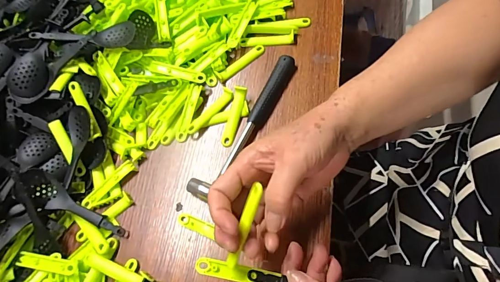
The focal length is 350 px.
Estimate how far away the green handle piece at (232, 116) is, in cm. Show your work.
Edge pixels: (242, 86), (226, 147)
Physical size ≈ 7.8 cm
Size in pixels = √((242 - 226)² + (147 - 86)²) = 63 px
Depth = focal length × physical size / size in pixels = 350 × 7.8 / 63 = 43.3 cm
